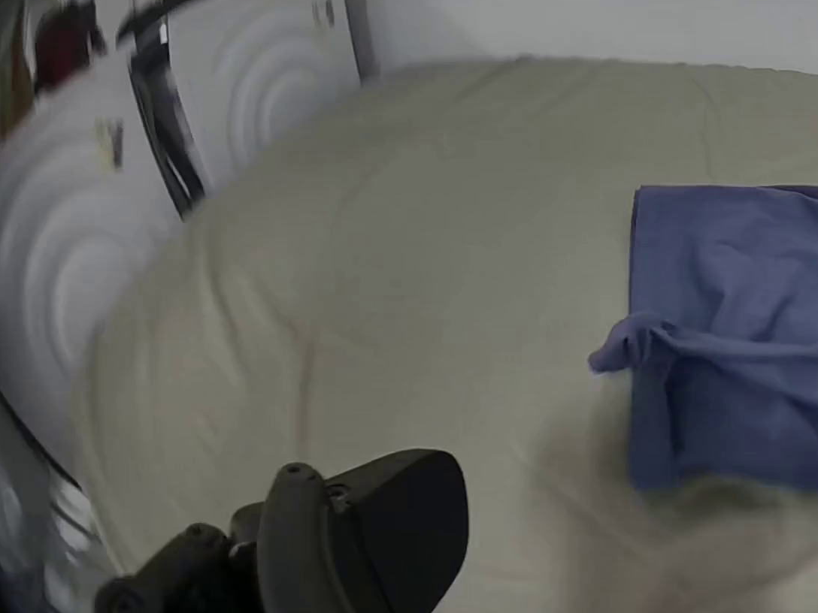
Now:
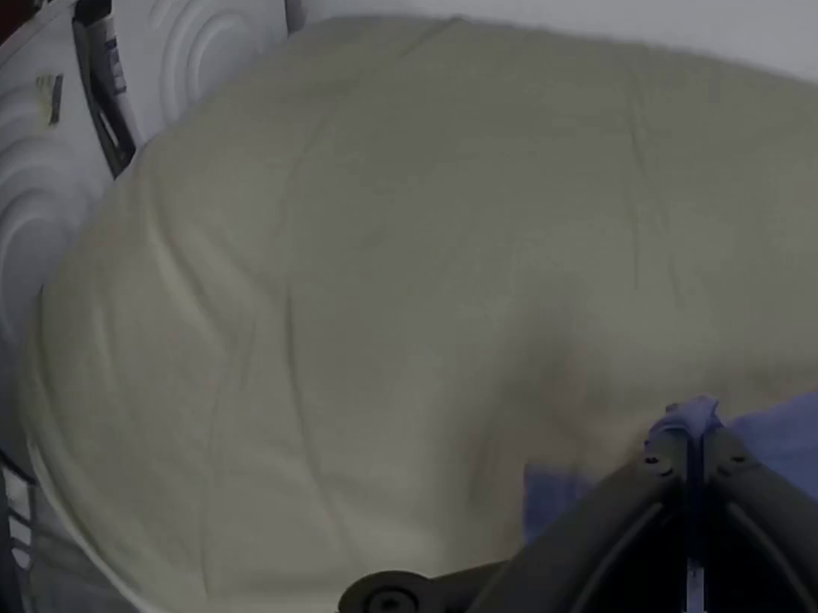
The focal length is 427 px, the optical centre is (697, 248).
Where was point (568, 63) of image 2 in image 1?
[627, 95]
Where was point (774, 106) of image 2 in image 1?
out of view
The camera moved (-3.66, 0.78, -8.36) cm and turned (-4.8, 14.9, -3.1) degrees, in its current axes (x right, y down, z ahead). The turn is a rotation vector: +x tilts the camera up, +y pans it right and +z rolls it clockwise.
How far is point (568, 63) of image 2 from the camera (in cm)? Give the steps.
Match in image 1: (627, 95)
Lens distortion: too large to triangulate
Depth by eye: about 63.7 cm
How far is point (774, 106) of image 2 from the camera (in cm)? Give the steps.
Match in image 1: out of view, so can't triangulate
Depth by eye: about 69.7 cm
